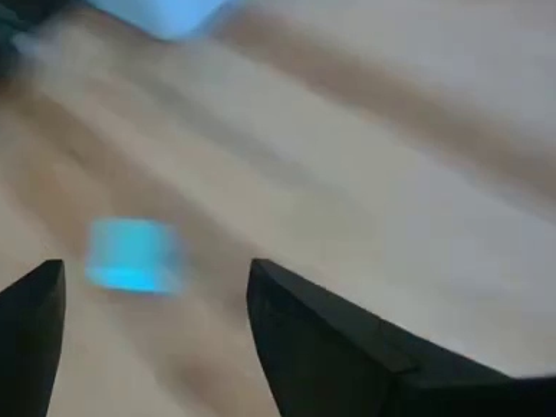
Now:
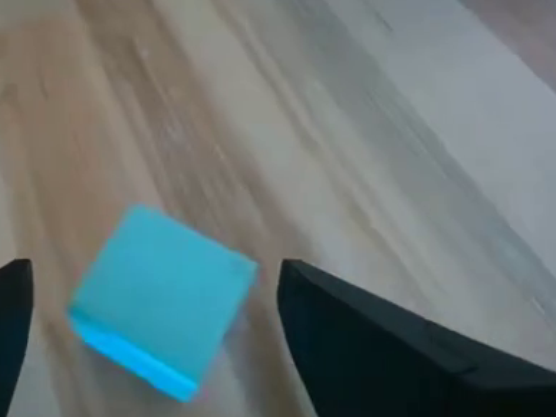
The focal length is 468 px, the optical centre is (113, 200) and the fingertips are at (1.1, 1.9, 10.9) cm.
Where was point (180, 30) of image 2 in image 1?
[98, 126]
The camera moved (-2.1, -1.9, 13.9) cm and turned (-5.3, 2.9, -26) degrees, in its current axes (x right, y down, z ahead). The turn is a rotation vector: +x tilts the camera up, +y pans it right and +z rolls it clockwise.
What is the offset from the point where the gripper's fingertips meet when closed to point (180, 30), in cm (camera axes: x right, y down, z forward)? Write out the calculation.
Match in image 1: (98, 126)
Lens distortion: small
Corrected for the turn = (98, 126) rotated by (5.3, -2.9, 26) degrees = (119, 78)
Parallax in x = 119 - 180 = -61 px
Pixels from centre = 119 - 113 = 6 px
Depth = (focal length · move right - pixels from centre · move ahead) / parallax = (468 · (-2.1) - 6 · 13.9) / (-61) = (-982.8 - 83.4) / (-61) = -1066.2 / (-61) = 17.5 cm
Right of the camera = (x - centre x) · depth / focal length = (180 - 113) · 17.5 / 468 = 2.5 cm
Down from the camera = (y - centre y) · depth / focal length = (30 - 200) · 17.5 / 468 = -6.4 cm
Offset = (right, down, depth) - fingertips = (2.5, -6.4, 17.5) - (1.1, 1.9, 10.9) = (1.4, -8.3, 6.6) cm
Between the fingers? no
